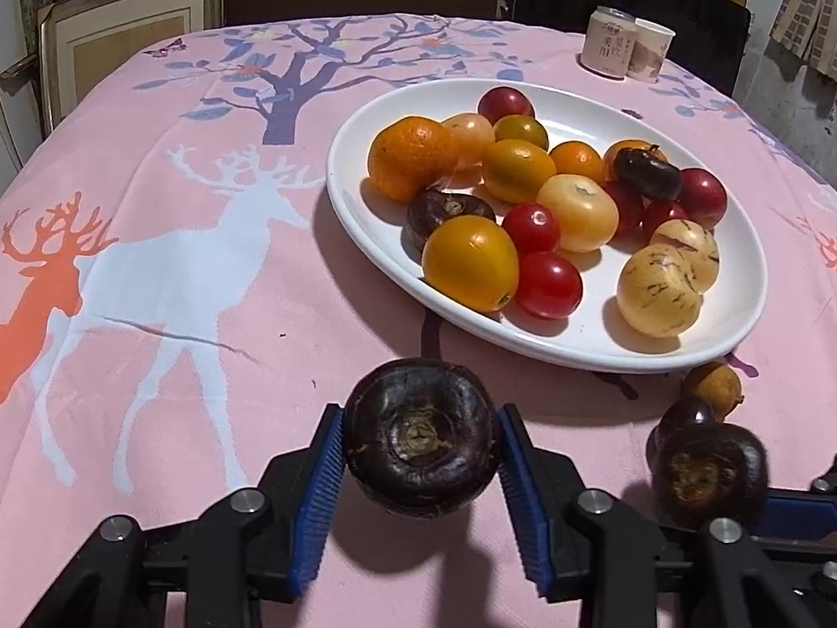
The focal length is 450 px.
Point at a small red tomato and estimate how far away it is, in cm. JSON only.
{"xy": [549, 291], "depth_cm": 17.5}
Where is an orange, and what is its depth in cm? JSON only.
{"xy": [411, 154], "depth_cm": 20.4}
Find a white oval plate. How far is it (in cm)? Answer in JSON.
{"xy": [593, 337], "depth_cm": 18.7}
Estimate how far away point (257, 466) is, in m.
0.139
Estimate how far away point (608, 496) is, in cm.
7.8
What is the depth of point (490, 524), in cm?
13.8
